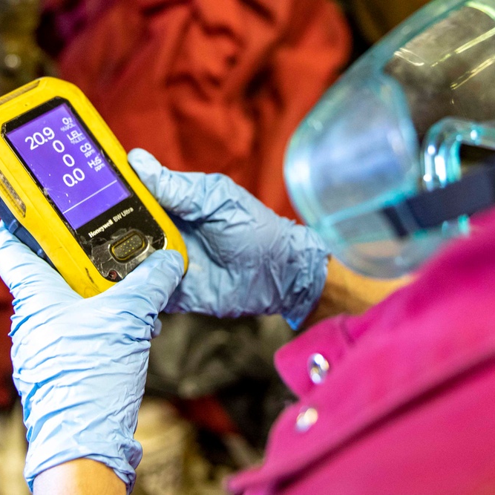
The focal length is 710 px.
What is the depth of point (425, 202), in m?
0.38
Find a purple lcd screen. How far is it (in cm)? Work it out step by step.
Location: (68, 165)
Edge pixels: (33, 121), (104, 211)
Span in pixels = sqrt((104 - 33)^2 + (211 - 121)^2) = 115 px
True span ≈ 7.1 cm
Distance from the camera = focal length * true span / span in pixels = 710 * 7.1 / 115 = 43.8 cm
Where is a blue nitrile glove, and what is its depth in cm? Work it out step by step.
Location: (235, 247)
Edge pixels: (128, 158), (311, 309)
Span in pixels = sqrt((311 - 128)^2 + (309 - 158)^2) = 237 px
True span ≈ 16.7 cm
Distance from the camera = focal length * true span / span in pixels = 710 * 16.7 / 237 = 50.0 cm
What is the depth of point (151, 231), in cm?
45.6
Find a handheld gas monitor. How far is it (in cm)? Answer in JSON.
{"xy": [64, 184], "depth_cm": 43.0}
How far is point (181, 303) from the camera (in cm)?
49.5
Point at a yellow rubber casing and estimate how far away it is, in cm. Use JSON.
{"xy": [29, 191], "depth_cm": 41.3}
